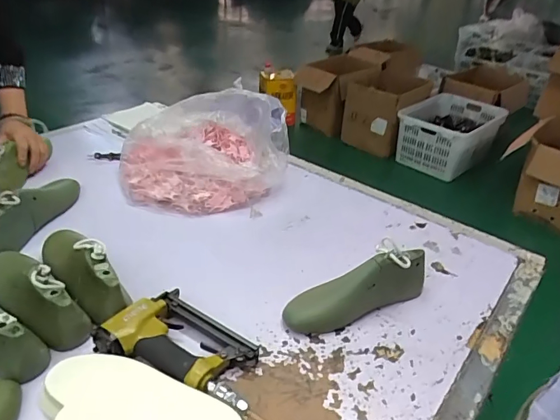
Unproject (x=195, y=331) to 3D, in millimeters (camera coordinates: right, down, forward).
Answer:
(-124, 177, 639)

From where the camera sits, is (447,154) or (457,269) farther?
(447,154)

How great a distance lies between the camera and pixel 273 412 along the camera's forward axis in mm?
555

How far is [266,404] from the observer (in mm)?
564

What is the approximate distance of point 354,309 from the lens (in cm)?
68.4

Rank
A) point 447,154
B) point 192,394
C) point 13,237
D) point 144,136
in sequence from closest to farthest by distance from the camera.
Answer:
point 192,394 → point 13,237 → point 144,136 → point 447,154

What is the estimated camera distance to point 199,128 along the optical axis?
45.04 inches

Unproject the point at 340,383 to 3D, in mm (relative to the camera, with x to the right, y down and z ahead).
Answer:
(82, 235, 593)

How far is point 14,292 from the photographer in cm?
63.9

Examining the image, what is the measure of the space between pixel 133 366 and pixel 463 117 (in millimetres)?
2600

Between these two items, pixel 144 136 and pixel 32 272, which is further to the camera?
pixel 144 136

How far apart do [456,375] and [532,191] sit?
1.850 m

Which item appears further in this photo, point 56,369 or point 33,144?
point 33,144

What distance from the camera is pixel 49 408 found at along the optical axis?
1.709 feet

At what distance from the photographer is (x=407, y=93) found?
275.8 centimetres

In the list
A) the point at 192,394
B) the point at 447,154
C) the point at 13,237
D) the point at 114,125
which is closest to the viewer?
the point at 192,394

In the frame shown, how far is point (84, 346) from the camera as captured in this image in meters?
0.623

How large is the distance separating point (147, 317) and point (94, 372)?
10.1 cm

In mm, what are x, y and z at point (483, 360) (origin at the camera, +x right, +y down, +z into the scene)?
(293, 218, 634)

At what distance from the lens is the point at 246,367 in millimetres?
604

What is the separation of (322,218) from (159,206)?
352mm

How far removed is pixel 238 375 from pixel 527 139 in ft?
7.183

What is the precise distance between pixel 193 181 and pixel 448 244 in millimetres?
536
